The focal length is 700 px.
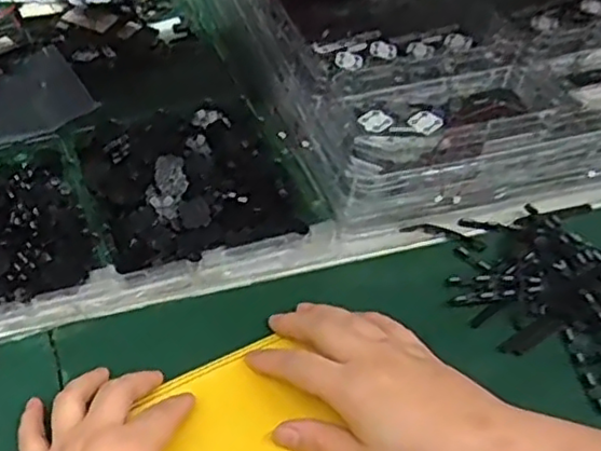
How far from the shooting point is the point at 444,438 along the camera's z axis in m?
0.36

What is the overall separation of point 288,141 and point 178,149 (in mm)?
94

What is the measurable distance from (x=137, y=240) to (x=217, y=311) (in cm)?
7.5

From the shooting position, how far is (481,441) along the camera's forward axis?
362mm

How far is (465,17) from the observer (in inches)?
25.68

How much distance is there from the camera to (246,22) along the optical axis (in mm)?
644

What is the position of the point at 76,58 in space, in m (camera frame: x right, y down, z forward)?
(-0.202, -0.148, 0.618)

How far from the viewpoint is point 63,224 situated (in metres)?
0.48

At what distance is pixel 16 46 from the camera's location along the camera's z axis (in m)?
0.63

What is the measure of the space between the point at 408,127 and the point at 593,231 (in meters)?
0.15

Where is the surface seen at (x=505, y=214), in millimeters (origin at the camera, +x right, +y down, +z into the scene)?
(147, -5, 567)

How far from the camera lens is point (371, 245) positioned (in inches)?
21.00

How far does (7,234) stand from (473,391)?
0.31 m

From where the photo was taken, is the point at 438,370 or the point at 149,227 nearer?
the point at 438,370

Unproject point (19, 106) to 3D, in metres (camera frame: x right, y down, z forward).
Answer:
(-0.235, -0.100, 0.566)

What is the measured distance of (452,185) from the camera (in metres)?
0.53

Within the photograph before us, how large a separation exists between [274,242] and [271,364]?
10.5cm

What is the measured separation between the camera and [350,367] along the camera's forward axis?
0.40 m

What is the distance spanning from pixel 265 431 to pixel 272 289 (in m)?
0.10
